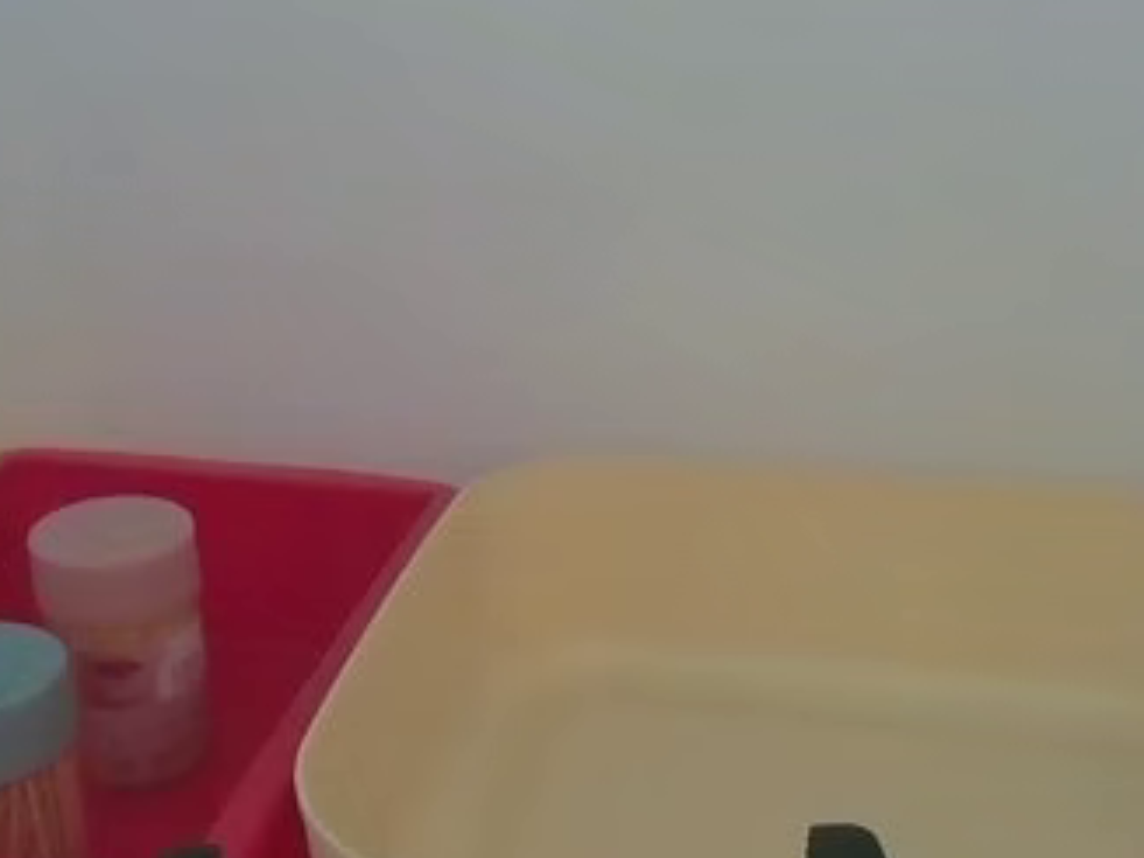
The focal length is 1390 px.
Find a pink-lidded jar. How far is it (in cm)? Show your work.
Location: (113, 558)
Opposite edges: (106, 497), (142, 785)
Apparent span = sqrt((142 - 106)^2 + (785 - 497)^2) = 290 px
True span ≈ 9.0 cm
Depth = focal length * true span / apparent span = 1390 * 9.0 / 290 = 43.1 cm
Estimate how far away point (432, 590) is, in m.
0.421
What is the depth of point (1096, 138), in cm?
44.6
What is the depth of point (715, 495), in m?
0.498
